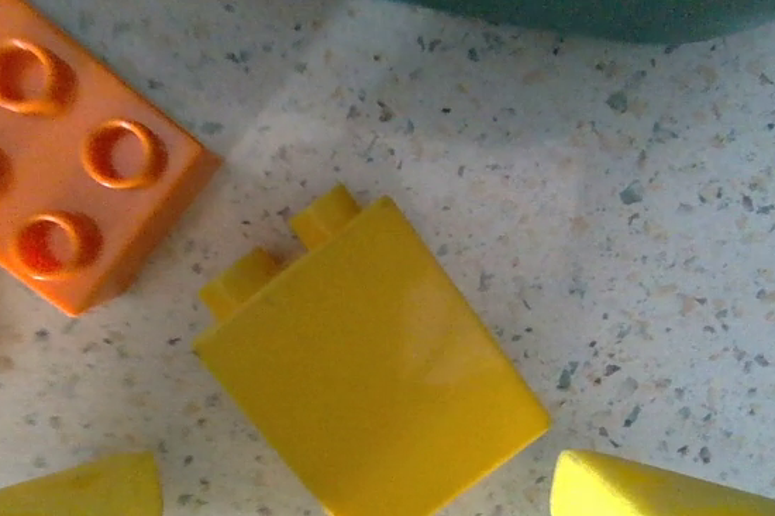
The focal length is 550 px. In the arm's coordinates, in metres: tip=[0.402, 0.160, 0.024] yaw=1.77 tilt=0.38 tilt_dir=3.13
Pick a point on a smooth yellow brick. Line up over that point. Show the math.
Smooth yellow brick: at (367, 368)
Spot straight below the gripper: (355, 478)
Gap right in the picture ≈ 0.000 m
Gap up in the picture ≈ 0.025 m
Picture right, in the arm's axes = (cos(yaw), sin(yaw)) = (cos(1.77), sin(1.77)) = (-0.198, 0.980)
Picture up, in the arm's axes = (-sin(yaw), cos(yaw)) = (-0.980, -0.198)
Move = gap right · picture right + gap up · picture up = 0.000 · (-0.198, 0.980) + 0.025 · (-0.980, -0.198) = (-0.025, -0.005) m
New position = tip + move = (0.402, 0.160) + (-0.025, -0.005) = (0.377, 0.155) m
Distance to move = √((-0.025)² + (-0.005)²) = 0.025 m
Lined up before the move (within 0.02 m)? 0.025 ≥ 0.02, so no
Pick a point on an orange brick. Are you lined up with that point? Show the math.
Orange brick: at (28, 114)
Spot straight below the gripper: (355, 478)
Gap right in the picture ≈ -0.045 m
Gap up in the picture ≈ 0.058 m
Picture right, in the arm's axes = (cos(yaw), sin(yaw)) = (cos(1.77), sin(1.77)) = (-0.198, 0.980)
Picture up, in the arm's axes = (-sin(yaw), cos(yaw)) = (-0.980, -0.198)
Move = gap right · picture right + gap up · picture up = -0.045 · (-0.198, 0.980) + 0.058 · (-0.980, -0.198) = (-0.048, -0.056) m
New position = tip + move = (0.402, 0.160) + (-0.048, -0.056) = (0.354, 0.104) m
Distance to move = √((-0.048)² + (-0.056)²) = 0.074 m
Lined up (within 0.02 m)? 0.074 ≥ 0.02, so no
